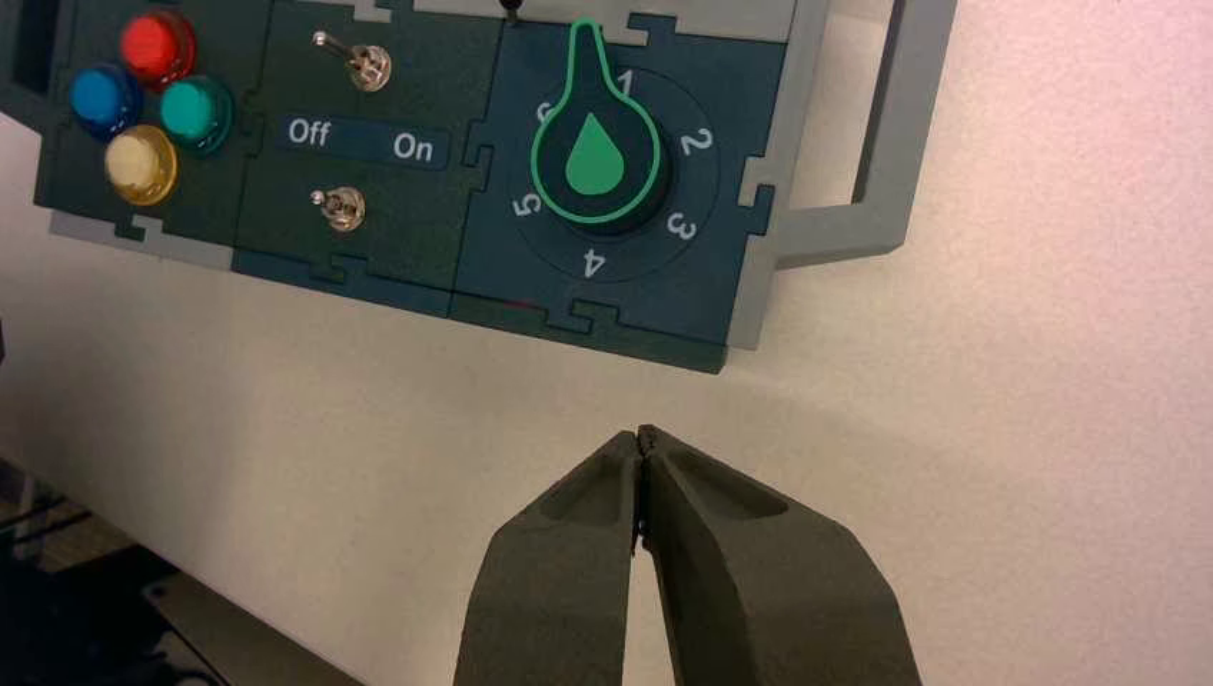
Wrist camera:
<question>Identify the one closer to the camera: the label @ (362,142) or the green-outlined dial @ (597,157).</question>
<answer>The green-outlined dial</answer>
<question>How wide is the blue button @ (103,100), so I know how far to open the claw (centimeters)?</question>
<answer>2.7 centimeters</answer>
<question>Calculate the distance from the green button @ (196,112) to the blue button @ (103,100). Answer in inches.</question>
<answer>1.8 inches</answer>
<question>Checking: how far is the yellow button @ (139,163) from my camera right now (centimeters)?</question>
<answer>24.2 centimeters</answer>
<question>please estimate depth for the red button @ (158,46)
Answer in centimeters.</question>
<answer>23.7 centimeters</answer>
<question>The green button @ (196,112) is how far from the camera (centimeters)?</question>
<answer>23.4 centimeters</answer>
